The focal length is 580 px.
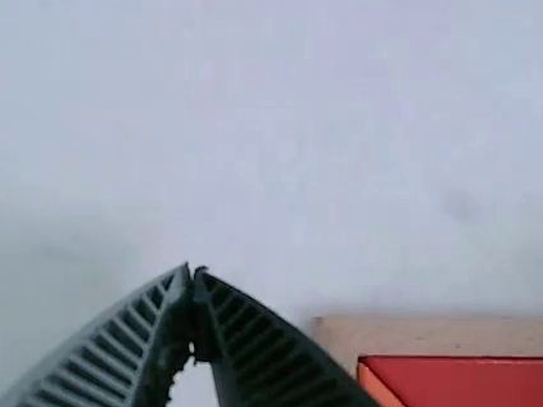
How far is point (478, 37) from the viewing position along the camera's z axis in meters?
0.185

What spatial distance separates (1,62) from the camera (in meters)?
0.166

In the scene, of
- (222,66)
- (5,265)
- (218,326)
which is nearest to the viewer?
(218,326)

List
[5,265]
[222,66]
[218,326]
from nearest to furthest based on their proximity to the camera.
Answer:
[218,326] < [5,265] < [222,66]

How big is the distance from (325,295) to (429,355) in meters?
0.030

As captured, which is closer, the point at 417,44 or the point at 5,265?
the point at 5,265

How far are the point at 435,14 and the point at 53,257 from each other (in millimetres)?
137

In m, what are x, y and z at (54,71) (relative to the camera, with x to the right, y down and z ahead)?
(-0.064, -0.039, 0.167)

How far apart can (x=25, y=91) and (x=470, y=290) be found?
0.139m

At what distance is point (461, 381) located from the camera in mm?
156

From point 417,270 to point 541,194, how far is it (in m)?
0.044

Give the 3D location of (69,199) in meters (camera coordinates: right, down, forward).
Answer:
(-0.056, -0.001, 0.159)

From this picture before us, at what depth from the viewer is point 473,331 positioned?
157mm

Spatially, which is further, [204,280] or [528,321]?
[528,321]

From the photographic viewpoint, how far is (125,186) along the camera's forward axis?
0.161 metres

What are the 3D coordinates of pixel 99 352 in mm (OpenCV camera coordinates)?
(-29, 25, 95)

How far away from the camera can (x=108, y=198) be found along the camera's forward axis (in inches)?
6.30

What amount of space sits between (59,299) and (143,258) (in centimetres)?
2.4

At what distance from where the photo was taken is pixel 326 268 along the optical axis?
0.531 feet

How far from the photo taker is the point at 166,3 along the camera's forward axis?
17.7cm

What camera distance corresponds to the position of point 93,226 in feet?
0.517

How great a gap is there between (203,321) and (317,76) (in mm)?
92

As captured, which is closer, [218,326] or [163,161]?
[218,326]
